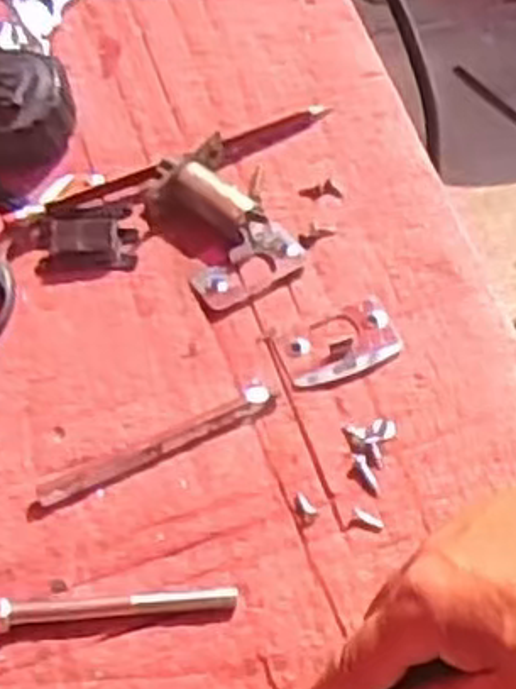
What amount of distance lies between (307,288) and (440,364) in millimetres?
77

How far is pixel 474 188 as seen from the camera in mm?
1435

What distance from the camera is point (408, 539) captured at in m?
0.48

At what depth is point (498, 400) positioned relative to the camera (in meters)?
0.51

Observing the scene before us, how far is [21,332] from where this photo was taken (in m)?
0.55

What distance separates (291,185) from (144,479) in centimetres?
17.9

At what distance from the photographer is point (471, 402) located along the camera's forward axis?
1.670ft

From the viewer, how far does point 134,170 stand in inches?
23.29

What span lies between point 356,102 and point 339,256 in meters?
0.10

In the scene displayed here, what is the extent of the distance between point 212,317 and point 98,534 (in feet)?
0.39

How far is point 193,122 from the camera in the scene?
24.08 inches

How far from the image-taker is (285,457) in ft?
1.64

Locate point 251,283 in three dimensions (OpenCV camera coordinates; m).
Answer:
(-0.002, -0.029, 0.552)

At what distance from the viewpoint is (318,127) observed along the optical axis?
598 mm

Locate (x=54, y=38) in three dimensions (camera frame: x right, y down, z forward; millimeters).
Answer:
(-109, -166, 643)

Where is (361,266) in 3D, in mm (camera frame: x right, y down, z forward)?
(52, -38, 553)

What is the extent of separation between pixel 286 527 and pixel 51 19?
338 millimetres
